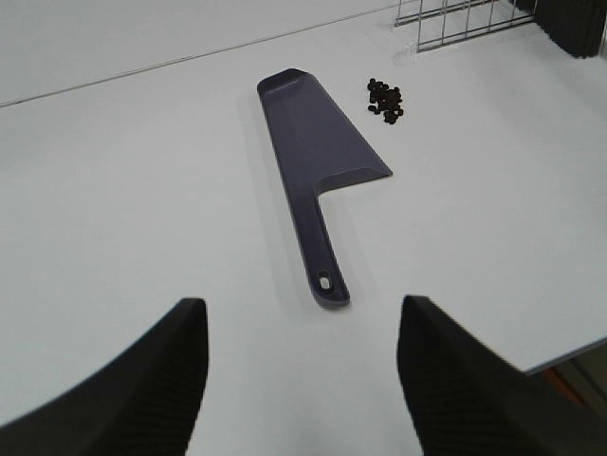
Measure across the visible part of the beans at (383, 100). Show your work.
Actual span ≈ 4.1 cm
Edge pixels: (369, 101), (402, 100)
Span in the image = √((402 − 369)² + (101 − 100)²) = 33 px
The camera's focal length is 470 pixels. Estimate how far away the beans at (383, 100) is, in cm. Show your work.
Distance from the camera = focal length × actual span ÷ span in the image = 470 × 4.1 ÷ 33 = 58.4 cm
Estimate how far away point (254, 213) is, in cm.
48.9
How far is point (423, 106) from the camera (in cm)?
57.8
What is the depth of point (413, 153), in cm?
52.6
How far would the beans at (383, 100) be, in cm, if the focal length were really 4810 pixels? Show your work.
Distance from the camera = focal length × actual span ÷ span in the image = 4810 × 4.1 ÷ 33 = 597.6 cm
